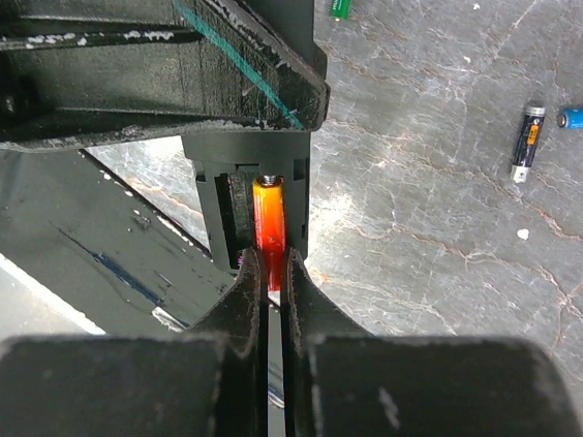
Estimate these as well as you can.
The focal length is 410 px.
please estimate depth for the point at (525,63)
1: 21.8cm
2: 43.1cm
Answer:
1: 21.8cm
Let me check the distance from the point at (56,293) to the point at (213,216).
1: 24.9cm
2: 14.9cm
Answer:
1: 24.9cm
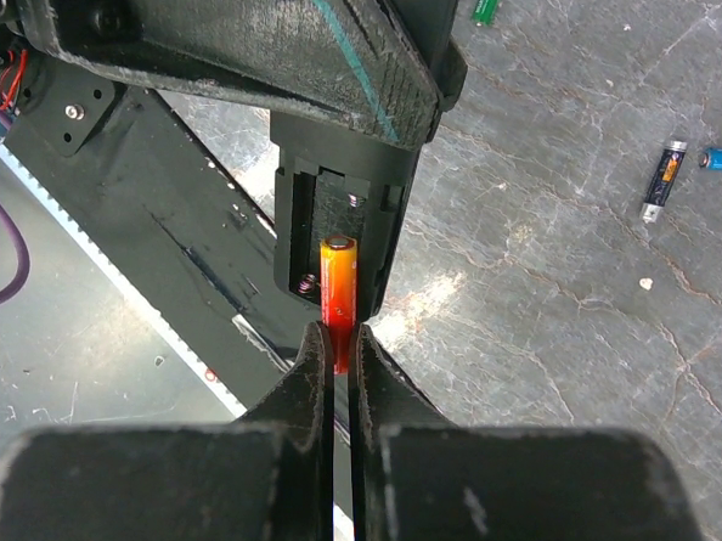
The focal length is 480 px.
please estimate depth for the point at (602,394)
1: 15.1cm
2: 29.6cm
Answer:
2: 29.6cm
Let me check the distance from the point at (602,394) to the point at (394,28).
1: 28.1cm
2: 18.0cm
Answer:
1: 28.1cm
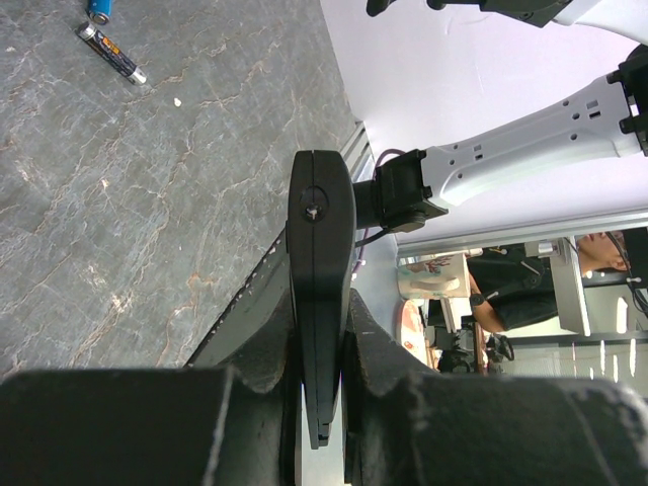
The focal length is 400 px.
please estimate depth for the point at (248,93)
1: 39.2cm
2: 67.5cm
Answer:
1: 39.2cm
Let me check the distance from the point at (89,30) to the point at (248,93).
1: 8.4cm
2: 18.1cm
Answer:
2: 18.1cm
